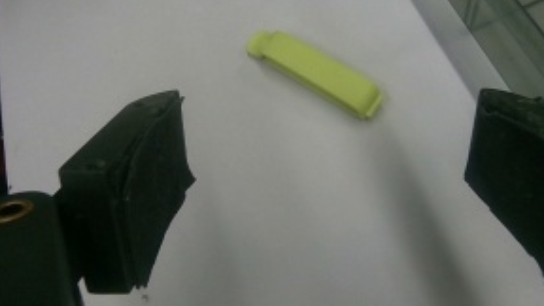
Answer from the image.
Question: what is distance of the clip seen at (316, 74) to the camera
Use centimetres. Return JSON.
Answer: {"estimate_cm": 16.6}

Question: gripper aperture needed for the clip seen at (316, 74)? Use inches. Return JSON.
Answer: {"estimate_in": 0.6}

